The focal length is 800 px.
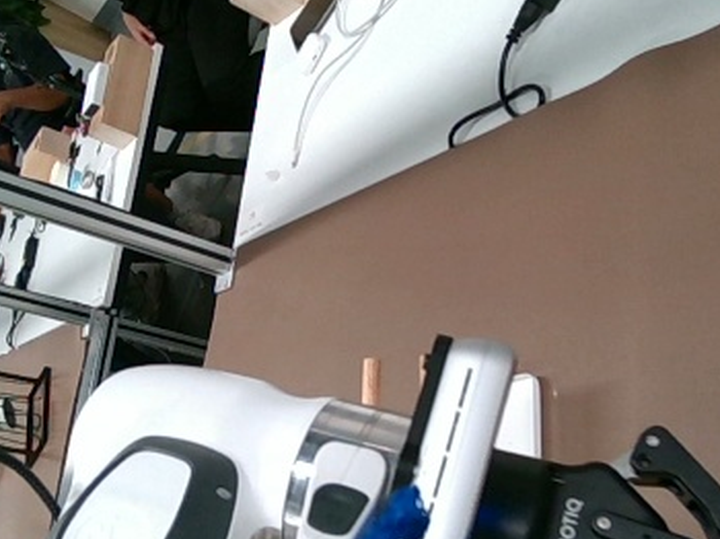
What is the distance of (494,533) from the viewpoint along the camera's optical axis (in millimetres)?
306

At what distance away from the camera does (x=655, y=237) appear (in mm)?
654

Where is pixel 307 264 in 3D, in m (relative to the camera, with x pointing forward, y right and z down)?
(1.092, -0.073, -0.006)

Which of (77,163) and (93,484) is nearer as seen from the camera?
(93,484)

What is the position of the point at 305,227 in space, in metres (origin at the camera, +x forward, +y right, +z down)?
(1.127, -0.078, -0.058)

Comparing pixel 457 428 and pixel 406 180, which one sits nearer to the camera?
pixel 457 428

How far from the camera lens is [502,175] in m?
0.824

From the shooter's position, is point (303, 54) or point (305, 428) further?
point (303, 54)

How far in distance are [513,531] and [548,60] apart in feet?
2.026

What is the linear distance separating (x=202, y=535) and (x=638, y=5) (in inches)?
26.21

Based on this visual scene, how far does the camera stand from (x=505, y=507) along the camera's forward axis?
310 millimetres

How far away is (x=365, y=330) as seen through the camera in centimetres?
93.8

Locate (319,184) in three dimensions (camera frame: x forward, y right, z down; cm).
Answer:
(113.0, -5.8, -11.8)

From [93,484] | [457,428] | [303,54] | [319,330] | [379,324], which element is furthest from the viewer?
[303,54]

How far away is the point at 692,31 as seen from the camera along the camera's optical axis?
0.690m

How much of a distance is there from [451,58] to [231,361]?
54.3cm

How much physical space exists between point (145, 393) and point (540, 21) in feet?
2.168

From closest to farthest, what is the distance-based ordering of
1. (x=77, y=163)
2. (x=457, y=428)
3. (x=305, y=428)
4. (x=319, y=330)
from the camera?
1. (x=457, y=428)
2. (x=305, y=428)
3. (x=319, y=330)
4. (x=77, y=163)

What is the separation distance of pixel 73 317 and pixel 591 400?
1365mm

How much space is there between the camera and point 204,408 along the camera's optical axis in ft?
1.063

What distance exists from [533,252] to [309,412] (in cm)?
48.0

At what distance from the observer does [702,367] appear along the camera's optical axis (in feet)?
1.921

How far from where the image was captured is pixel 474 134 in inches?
34.78
